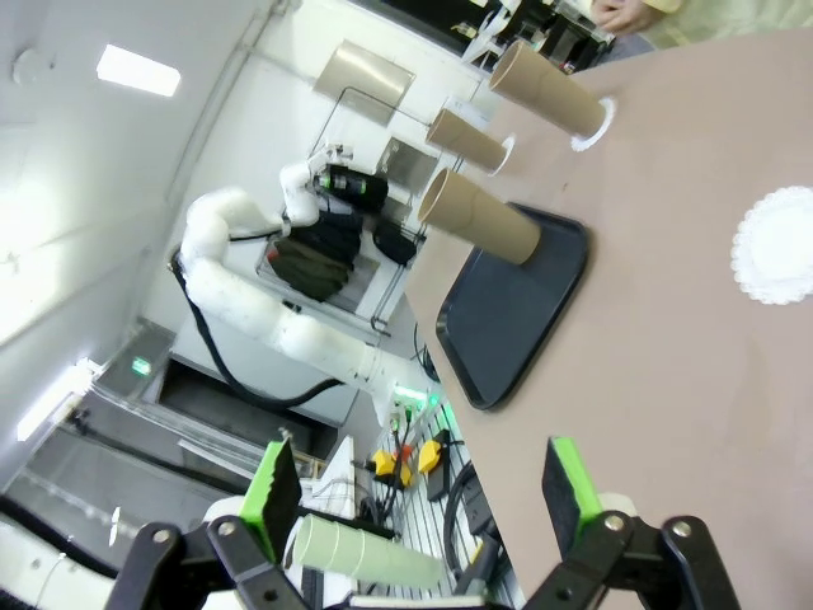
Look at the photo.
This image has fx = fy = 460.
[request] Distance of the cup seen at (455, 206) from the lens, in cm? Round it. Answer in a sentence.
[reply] The estimated depth of the cup seen at (455, 206) from the camera is 57 cm.
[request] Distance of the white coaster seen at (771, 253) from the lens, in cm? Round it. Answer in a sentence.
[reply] The estimated depth of the white coaster seen at (771, 253) from the camera is 26 cm.
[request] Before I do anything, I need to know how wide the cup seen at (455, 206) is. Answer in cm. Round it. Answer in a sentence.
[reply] The real width of the cup seen at (455, 206) is roughly 7 cm.
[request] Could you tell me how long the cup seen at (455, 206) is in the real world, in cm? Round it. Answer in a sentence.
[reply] A ruler laid along the cup seen at (455, 206) would read about 17 cm.
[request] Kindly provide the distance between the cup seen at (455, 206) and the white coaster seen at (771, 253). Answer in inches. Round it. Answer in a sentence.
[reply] The 3D distance between the cup seen at (455, 206) and the white coaster seen at (771, 253) comes to 15 in.
